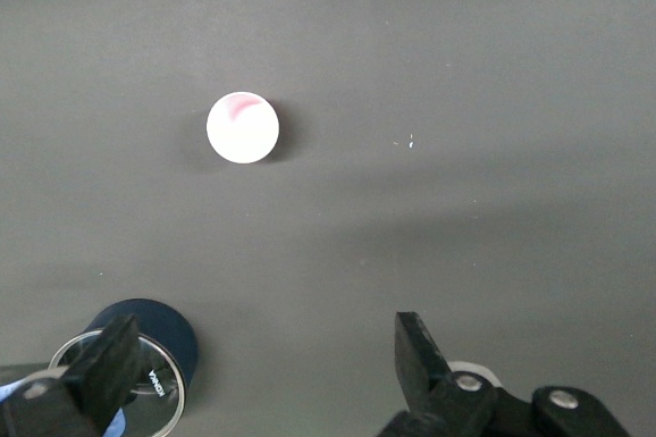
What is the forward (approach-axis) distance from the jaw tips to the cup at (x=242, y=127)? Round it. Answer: about 15 inches
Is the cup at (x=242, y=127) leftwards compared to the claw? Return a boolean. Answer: true
